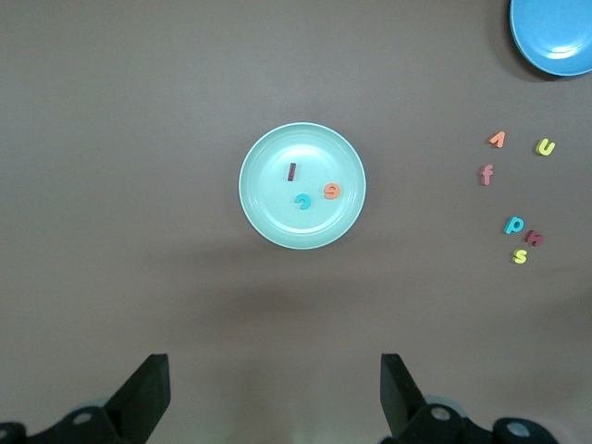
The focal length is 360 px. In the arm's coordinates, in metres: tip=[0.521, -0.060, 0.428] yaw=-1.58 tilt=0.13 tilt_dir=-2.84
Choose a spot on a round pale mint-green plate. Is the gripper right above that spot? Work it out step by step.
Round pale mint-green plate: at (326, 159)
Where the gripper would land: (282, 210)
Gap right in the image: about 0.072 m
Gap up in the image: about 0.080 m
Image right, in the arm's axes = (cos(yaw), sin(yaw)) = (cos(-1.58), sin(-1.58)) = (-0.009, -1.000)
Image up, in the arm's axes = (-sin(yaw), cos(yaw)) = (1.000, -0.009)
Move = gap right * image right + gap up * image up = 0.072 * (-0.009, -1.000) + 0.080 * (1.000, -0.009) = (0.079, -0.073) m
New position = tip + move = (0.521, -0.060) + (0.079, -0.073) = (0.600, -0.133) m
Distance to move = sqrt(0.079^2 + (-0.073)^2) = 0.108 m
Lined up (within 0.02 m)? 0.108 >= 0.02, so no
